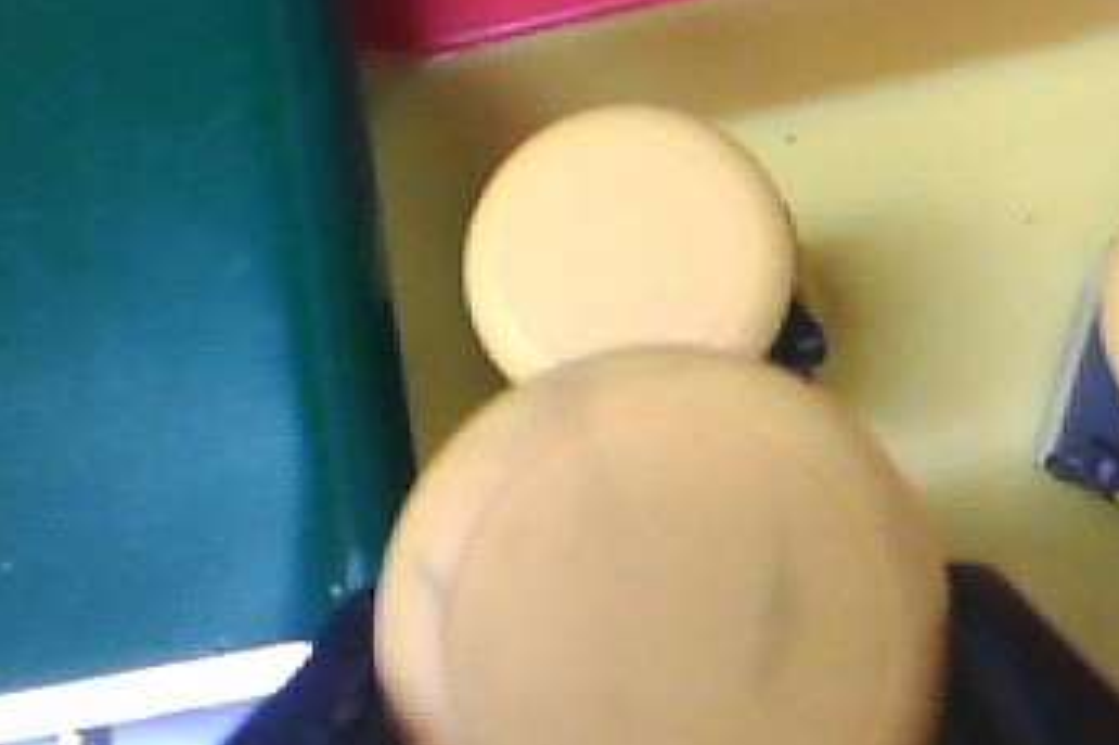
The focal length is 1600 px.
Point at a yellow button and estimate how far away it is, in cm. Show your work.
Location: (661, 596)
Opposite edges: (378, 642), (941, 642)
Span in the image = 941 - 378 = 563 px
Actual span ≈ 3.5 cm
Depth = focal length × actual span / span in the image = 1600 × 3.5 / 563 = 9.9 cm
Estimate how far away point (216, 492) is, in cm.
18.9
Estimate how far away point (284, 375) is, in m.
0.192
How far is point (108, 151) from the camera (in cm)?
20.1
